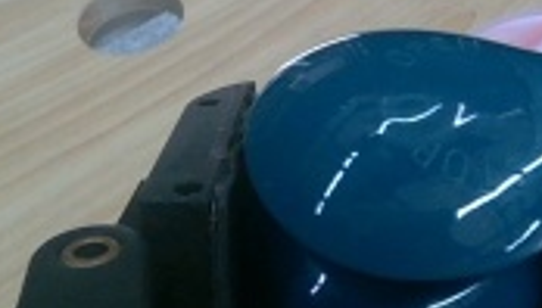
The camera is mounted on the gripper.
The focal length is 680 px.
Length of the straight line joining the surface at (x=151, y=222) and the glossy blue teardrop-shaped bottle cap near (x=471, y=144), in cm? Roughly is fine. I get 4 cm.
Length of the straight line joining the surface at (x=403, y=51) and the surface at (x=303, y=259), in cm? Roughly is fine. I get 3 cm.
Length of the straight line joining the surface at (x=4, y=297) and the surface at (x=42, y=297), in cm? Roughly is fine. I get 19 cm.
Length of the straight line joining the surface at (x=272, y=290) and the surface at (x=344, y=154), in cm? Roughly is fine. I get 2 cm.
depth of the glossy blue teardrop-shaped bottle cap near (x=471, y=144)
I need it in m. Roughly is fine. Maybe 0.08 m.
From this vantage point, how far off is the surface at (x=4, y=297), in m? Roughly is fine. Depth: 0.24 m.
